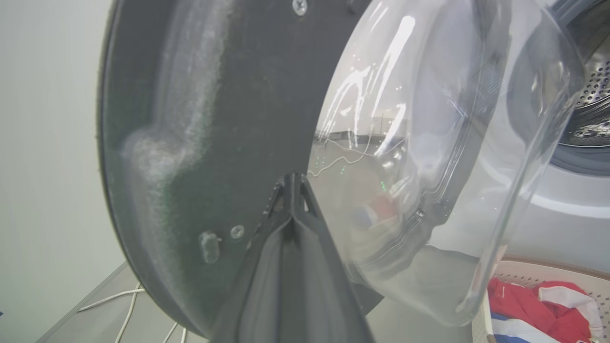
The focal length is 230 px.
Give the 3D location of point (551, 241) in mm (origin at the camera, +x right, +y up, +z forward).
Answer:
(515, -157, 456)

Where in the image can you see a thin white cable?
[109,298]

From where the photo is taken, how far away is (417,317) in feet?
1.76

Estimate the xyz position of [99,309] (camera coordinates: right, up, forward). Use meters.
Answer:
(-0.631, -0.447, 0.691)

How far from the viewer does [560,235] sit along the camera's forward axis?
17.36 inches

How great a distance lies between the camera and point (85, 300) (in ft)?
2.23

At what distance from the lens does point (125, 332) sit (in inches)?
24.68

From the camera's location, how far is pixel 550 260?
0.48 metres

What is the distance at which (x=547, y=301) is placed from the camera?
1.405ft

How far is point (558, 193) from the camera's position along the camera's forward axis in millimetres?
417

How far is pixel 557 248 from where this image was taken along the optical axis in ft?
1.50

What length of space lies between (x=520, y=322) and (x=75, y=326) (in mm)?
1116
